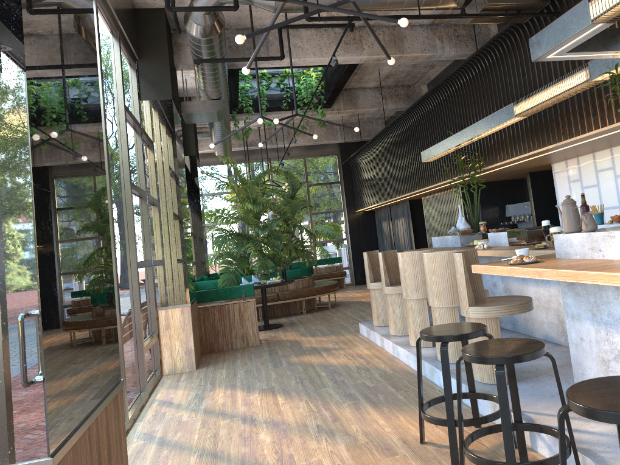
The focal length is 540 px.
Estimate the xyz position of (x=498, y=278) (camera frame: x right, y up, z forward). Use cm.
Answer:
(208, -51, 585)

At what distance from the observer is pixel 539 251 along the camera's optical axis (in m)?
4.24

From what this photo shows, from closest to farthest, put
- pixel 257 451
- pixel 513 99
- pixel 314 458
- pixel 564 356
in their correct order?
pixel 314 458
pixel 257 451
pixel 564 356
pixel 513 99

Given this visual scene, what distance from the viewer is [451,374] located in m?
4.38

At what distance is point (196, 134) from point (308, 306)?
13.9 ft

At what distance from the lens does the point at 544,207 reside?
26.9 ft

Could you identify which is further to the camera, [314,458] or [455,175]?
[455,175]

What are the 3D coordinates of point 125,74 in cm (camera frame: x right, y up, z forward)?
(-209, 180, 623)

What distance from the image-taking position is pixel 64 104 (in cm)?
218

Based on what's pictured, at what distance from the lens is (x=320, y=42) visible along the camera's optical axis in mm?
7741

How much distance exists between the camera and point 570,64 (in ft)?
16.4

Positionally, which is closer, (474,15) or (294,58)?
(474,15)

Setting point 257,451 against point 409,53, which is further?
point 409,53

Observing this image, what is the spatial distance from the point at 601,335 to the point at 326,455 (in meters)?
1.81

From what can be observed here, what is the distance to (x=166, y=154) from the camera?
6702 millimetres

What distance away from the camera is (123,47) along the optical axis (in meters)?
6.07

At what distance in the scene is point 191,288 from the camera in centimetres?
702

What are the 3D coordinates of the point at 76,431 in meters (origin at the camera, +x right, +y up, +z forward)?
(-0.80, -0.68, 2.01)

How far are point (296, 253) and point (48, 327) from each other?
10341mm

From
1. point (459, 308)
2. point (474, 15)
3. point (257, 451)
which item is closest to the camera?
point (257, 451)

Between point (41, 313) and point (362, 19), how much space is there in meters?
2.73

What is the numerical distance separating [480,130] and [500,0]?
149 centimetres

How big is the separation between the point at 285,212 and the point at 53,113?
31.2ft
